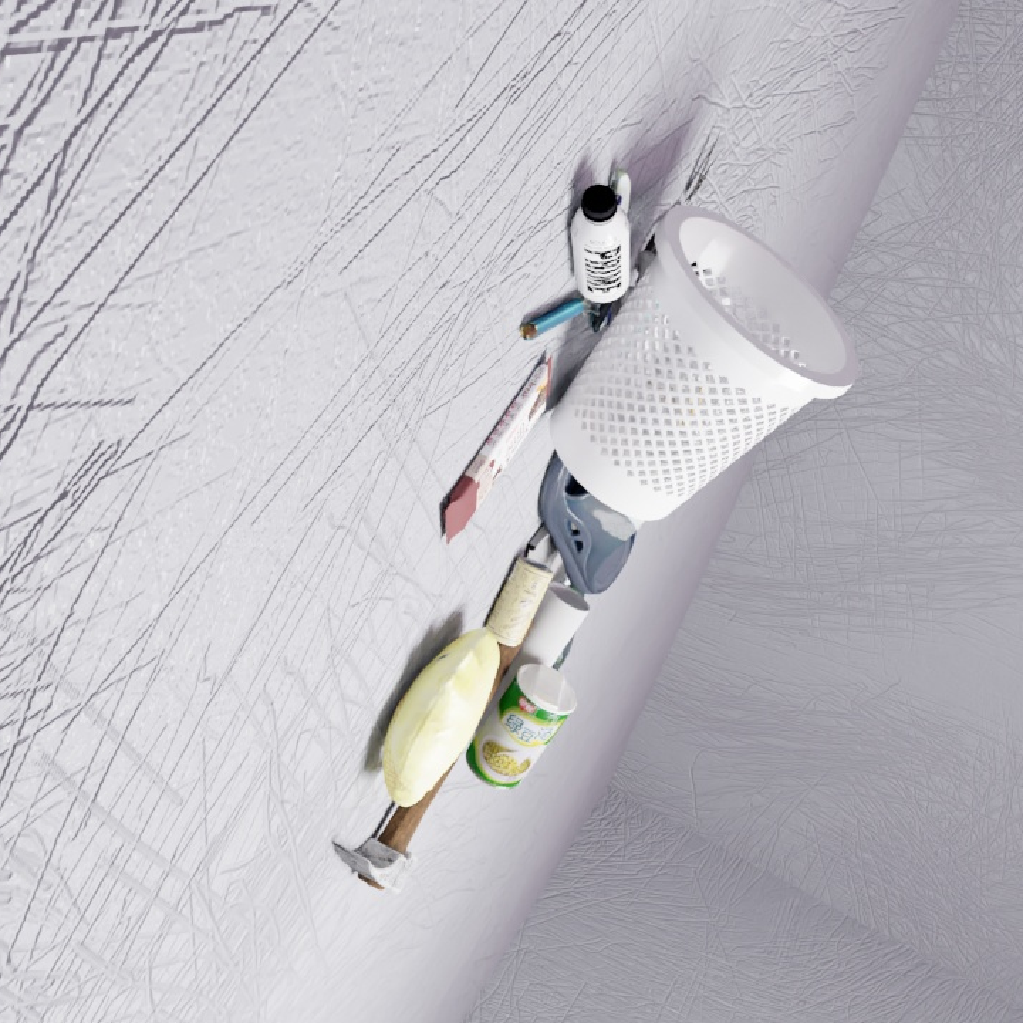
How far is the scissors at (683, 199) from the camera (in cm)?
118.0
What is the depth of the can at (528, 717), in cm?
131.5
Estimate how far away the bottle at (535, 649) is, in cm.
135.7
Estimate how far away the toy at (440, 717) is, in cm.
110.8
